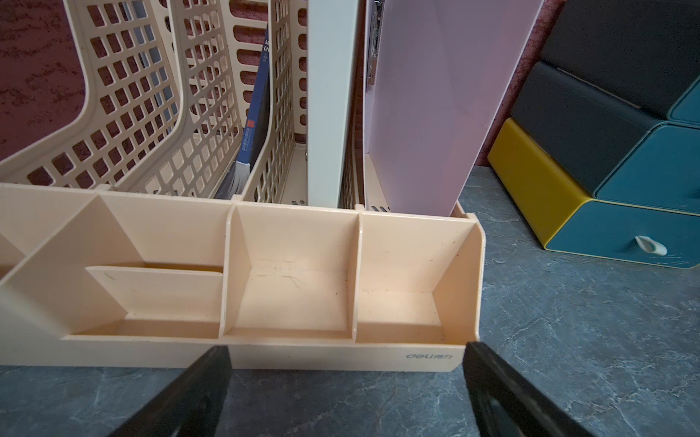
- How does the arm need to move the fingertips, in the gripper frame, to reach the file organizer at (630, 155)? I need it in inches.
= right by 9.8, then up by 1.4, then forward by 6.0
